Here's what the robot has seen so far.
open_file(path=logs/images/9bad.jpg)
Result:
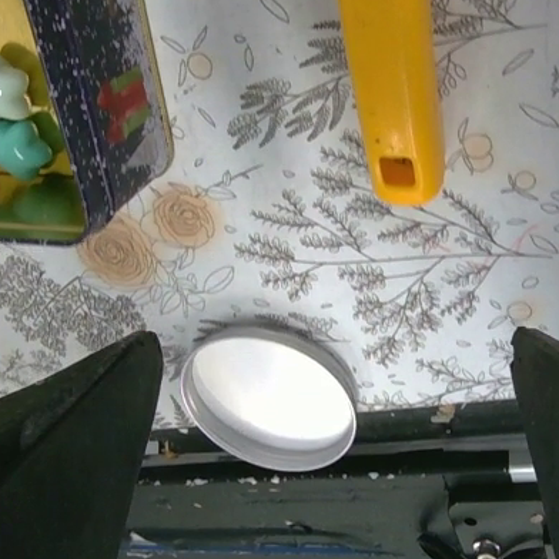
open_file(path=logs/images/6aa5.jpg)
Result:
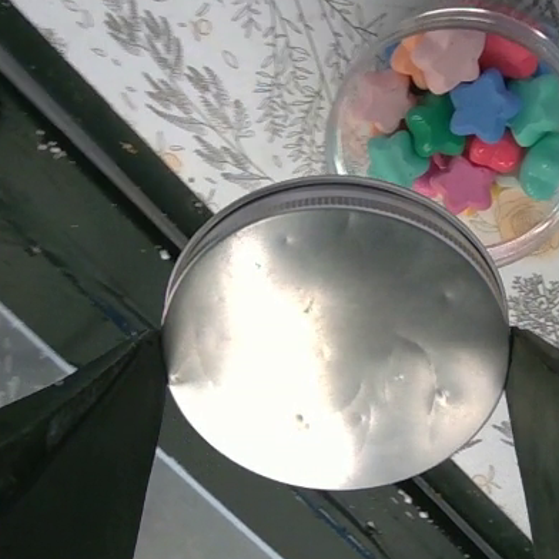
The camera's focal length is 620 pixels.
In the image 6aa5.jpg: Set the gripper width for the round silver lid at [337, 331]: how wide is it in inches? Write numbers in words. three inches
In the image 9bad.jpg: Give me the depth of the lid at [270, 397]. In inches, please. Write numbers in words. twelve inches
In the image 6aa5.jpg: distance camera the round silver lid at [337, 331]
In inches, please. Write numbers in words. five inches
